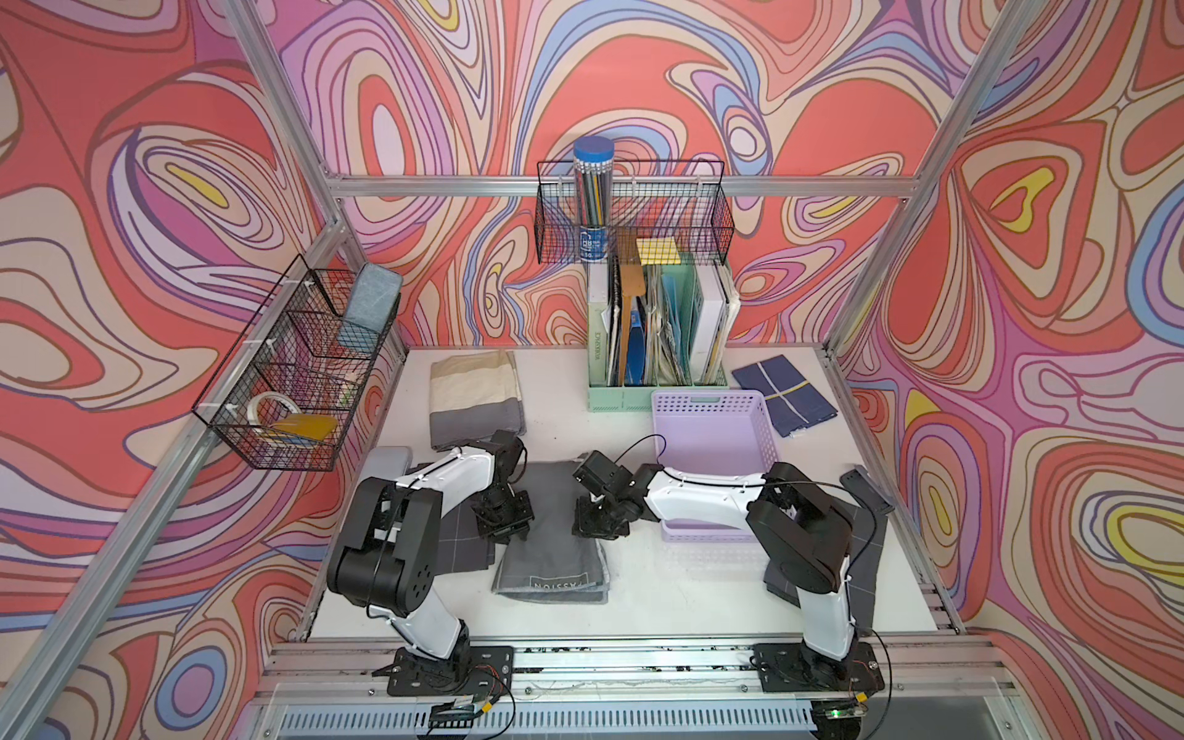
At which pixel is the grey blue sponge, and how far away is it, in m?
(377, 290), 0.825 m
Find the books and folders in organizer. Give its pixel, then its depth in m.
(675, 326), 0.938 m
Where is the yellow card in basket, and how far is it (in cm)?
(296, 423), 68.4 cm
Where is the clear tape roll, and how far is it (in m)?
(295, 406), 0.747 m
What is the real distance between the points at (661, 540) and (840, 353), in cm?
76.3
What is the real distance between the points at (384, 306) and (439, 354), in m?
0.408
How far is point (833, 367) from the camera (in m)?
1.242
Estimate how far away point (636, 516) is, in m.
0.671
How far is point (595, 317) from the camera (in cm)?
93.1
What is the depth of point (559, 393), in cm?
112.4
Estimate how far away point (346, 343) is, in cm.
81.4
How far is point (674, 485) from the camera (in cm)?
62.9
